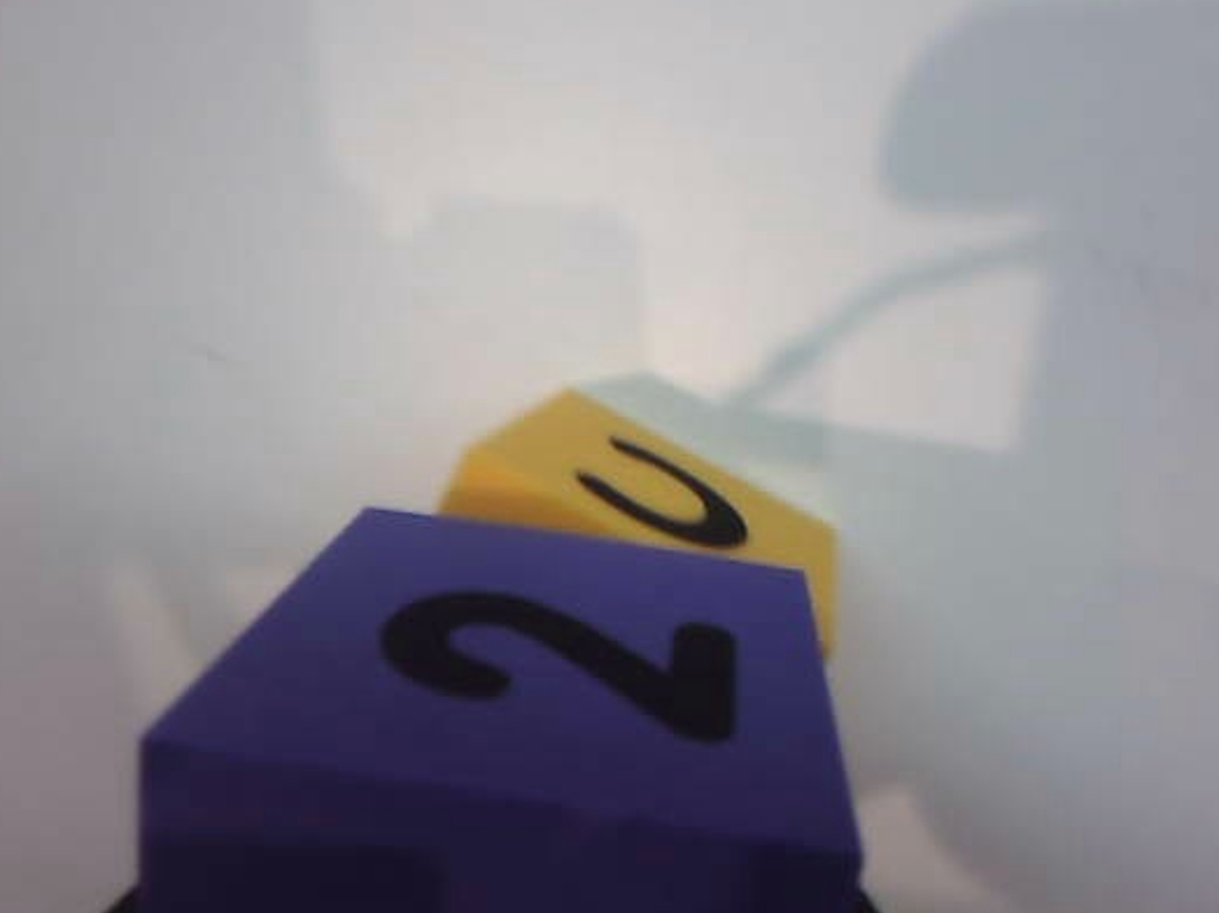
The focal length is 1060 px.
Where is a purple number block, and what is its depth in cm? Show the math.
Location: (497, 760)
Edges: (143, 752), (840, 752)
Size in pixels = 840 - 143 = 697 px
True size ≈ 5.3 cm
Depth = focal length * true size / size in pixels = 1060 * 5.3 / 697 = 8.1 cm
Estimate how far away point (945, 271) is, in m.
0.16
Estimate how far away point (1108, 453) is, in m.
0.16
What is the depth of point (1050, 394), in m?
0.16
